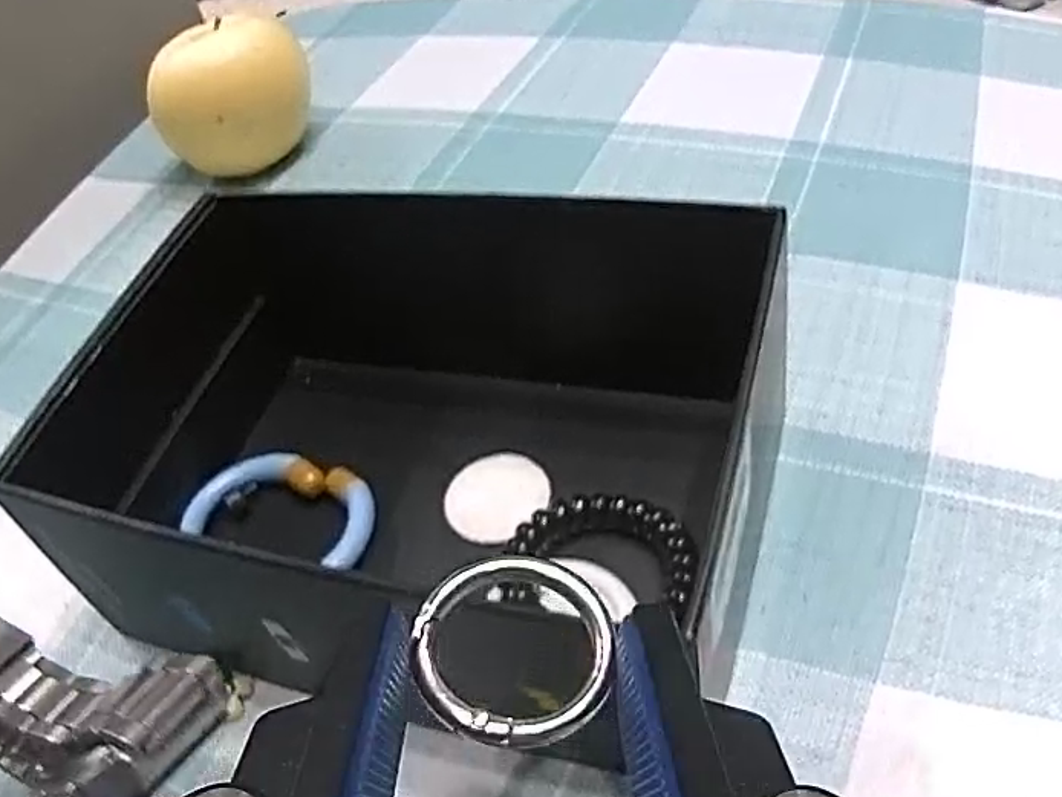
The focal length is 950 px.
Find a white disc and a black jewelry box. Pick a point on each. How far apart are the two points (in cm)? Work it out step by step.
White disc: pixel (501, 490), depth ≈ 26.1 cm
Black jewelry box: pixel (390, 338), depth ≈ 29.5 cm
Difference in the image plane ≈ 5.6 cm
Depth difference = 29.5 - 26.1 = 3.4 cm
Total distance = √(difference in the image plane² + depth difference²) = √(5.6² + 3.4²) = 6.6 cm
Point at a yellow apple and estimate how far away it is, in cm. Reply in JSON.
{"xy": [228, 83], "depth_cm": 37.4}
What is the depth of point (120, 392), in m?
0.245
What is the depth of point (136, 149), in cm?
47.4
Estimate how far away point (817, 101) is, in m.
0.377
